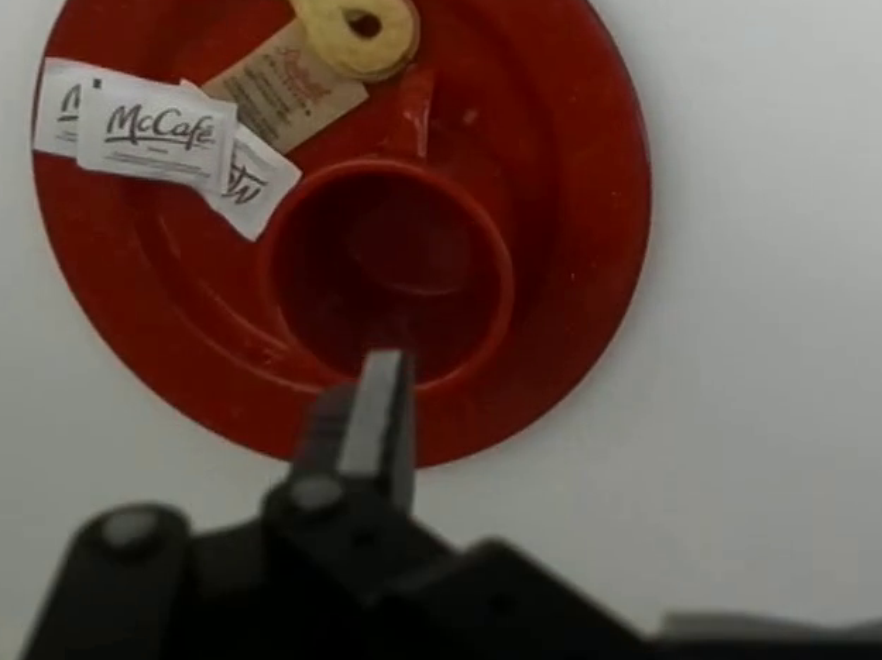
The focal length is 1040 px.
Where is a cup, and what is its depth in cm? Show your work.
Pixel: (387, 268)
Edges: (311, 355), (496, 165)
Span in pixels = √((496 − 311)² + (355 − 165)²) = 265 px
Actual span ≈ 10.4 cm
Distance = focal length × actual span ÷ span in pixels = 1040 × 10.4 ÷ 265 = 40.8 cm
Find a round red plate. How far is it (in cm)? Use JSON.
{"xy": [174, 4], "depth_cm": 41.5}
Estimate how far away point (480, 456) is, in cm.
48.1
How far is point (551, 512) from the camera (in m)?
0.49
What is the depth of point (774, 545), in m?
0.47
